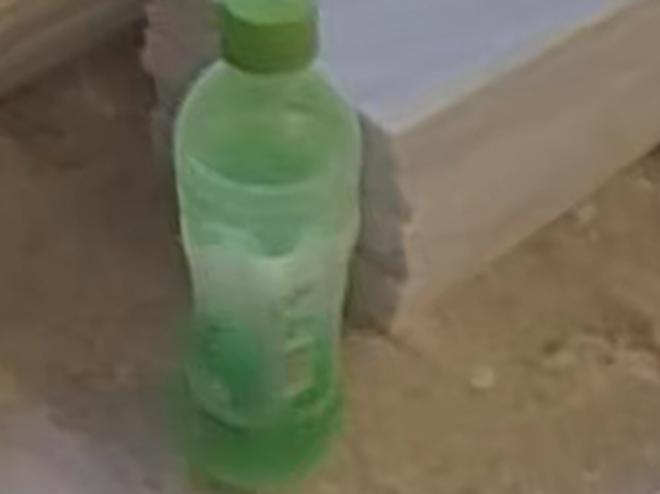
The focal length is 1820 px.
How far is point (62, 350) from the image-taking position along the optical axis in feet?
2.400

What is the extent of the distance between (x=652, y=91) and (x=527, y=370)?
13.0cm

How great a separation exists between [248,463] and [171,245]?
0.119 meters

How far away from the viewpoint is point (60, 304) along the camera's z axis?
2.454 feet

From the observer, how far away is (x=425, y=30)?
68.4 centimetres

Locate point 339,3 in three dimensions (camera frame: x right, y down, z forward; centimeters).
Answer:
(0.3, -9.3, 69.4)

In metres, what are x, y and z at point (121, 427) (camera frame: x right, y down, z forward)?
(-0.080, 0.069, 0.699)

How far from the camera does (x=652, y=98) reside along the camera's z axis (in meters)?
0.767

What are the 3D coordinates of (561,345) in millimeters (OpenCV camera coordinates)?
(91, 39, 734)

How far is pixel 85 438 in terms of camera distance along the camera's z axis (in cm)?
69.5

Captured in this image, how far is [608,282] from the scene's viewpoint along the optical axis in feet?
2.478

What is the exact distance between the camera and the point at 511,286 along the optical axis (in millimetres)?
760

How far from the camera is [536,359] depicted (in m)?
0.731

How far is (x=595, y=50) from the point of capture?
694mm
